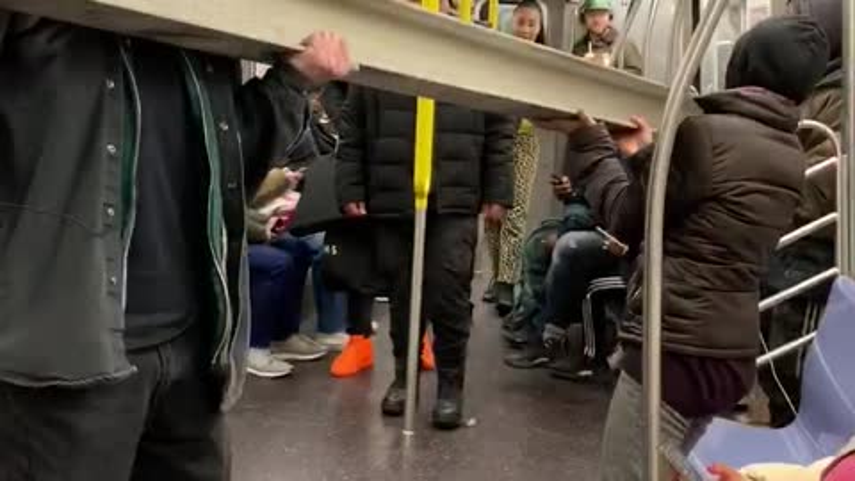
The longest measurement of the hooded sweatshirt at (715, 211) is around 1.0 metres.
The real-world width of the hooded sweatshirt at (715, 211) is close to 0.6 metres.
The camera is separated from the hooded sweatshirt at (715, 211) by 3.8 metres.
